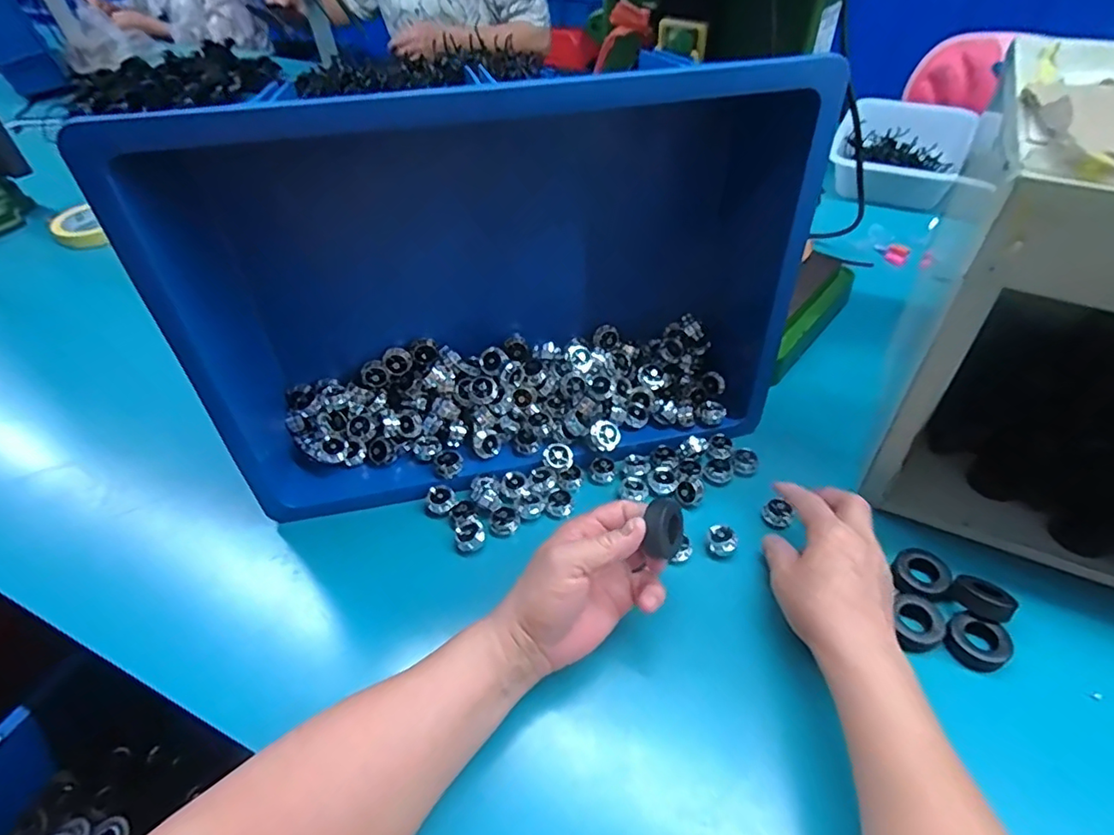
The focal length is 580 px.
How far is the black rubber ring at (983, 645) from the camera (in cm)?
39.0
